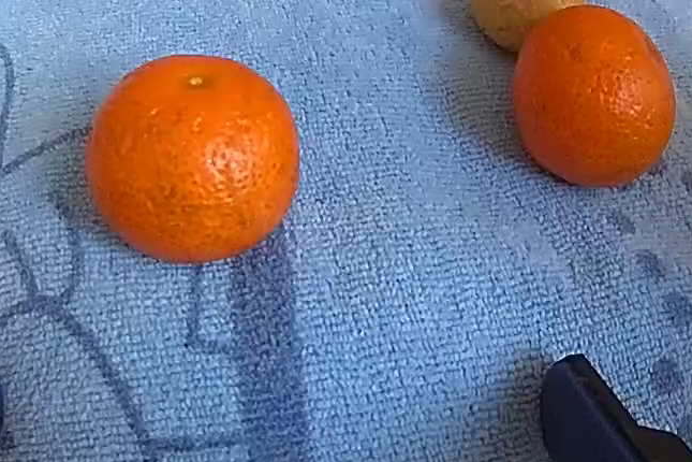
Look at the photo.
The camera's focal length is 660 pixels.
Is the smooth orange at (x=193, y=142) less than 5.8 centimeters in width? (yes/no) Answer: yes
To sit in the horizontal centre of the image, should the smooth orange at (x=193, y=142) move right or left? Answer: right
